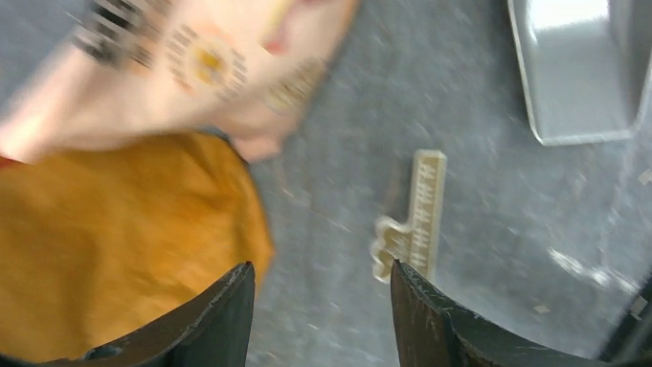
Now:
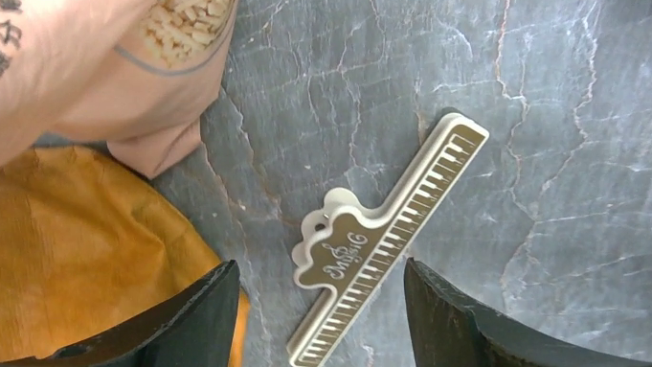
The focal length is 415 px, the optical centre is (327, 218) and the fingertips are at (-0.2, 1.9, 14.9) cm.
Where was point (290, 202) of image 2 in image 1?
[317, 198]
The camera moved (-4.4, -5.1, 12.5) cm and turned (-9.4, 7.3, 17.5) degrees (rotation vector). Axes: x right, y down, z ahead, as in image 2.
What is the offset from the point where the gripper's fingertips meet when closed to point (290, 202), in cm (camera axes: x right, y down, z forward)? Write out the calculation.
In image 1: (317, 198)
Lens distortion: small
Corrected for the turn = (317, 198) rotated by (9.4, -7.3, -17.5) degrees = (247, 141)
Disparity in y = 141 - 202 = -61 px
Pixels from centre = 141 - 218 = -77 px
Depth = (focal length * move down - pixels from centre * move ahead) / disparity = (415 * (-5.1) - (-77) * 12.5) / (-61) = (-2116.5 - (-962.5)) / (-61) = -1154 / (-61) = 18.9 cm
Right of the camera = (x - centre x) * depth / focal length = (290 - 327) * 18.9 / 415 = -1.7 cm
Down from the camera = (y - centre y) * depth / focal length = (202 - 218) * 18.9 / 415 = -0.7 cm
From the fingertips = (right, down, depth) - fingertips = (-1.7, -0.7, 18.9) - (-0.2, 1.9, 14.9) = (-1.5, -2.6, 4.0) cm
Would closing now pinch that exact spot? no
